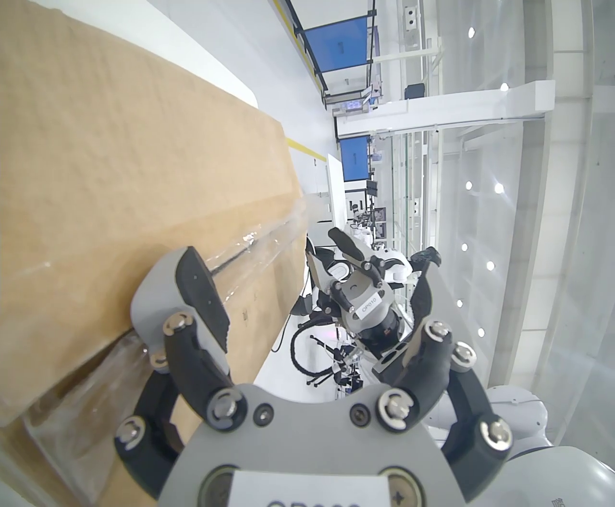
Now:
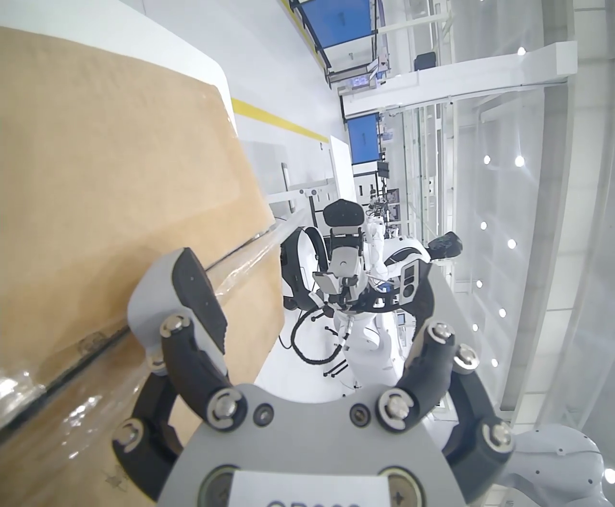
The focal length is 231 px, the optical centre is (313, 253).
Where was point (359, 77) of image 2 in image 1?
[353, 101]
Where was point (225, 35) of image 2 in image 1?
[236, 55]
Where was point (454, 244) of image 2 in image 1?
[433, 257]
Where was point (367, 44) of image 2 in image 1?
[362, 72]
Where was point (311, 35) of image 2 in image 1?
[311, 59]
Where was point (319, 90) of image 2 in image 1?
[315, 110]
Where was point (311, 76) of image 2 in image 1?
[309, 97]
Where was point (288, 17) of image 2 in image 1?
[291, 41]
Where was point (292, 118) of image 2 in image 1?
[290, 134]
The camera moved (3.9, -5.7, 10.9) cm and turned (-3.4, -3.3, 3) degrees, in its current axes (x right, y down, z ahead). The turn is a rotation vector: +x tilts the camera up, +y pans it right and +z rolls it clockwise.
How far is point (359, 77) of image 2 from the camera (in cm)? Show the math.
In image 1: (353, 101)
Lens distortion: too large to triangulate
Depth by eye ≈ 530.8 cm
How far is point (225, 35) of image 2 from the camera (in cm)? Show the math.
In image 1: (236, 55)
Lens distortion: too large to triangulate
Depth by eye ≈ 150.7 cm
